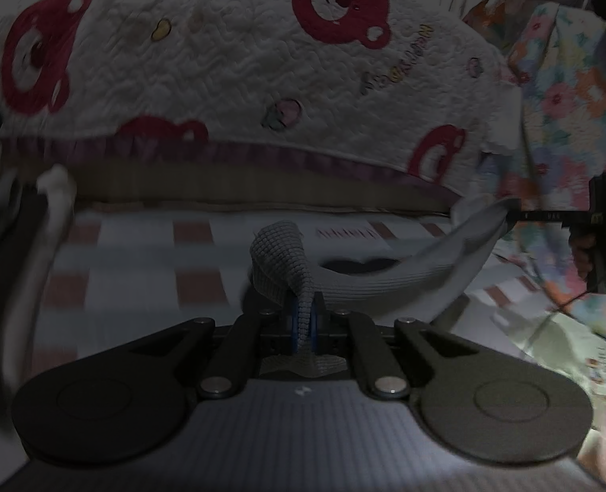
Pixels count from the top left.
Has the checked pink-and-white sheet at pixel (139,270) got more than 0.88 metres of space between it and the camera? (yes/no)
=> no
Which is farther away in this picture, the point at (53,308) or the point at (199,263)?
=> I'd go with the point at (199,263).
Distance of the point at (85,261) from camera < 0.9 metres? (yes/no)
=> yes
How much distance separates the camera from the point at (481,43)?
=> 0.574 metres from the camera.
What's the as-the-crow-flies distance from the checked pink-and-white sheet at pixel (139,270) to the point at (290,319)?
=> Close to 0.371 metres.
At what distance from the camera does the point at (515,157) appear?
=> It's about 0.735 metres away.
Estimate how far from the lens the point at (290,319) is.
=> 0.110 metres, roughly.
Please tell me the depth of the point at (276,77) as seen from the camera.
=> That's 0.471 metres.
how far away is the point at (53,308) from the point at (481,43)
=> Straight line: 1.101 metres.
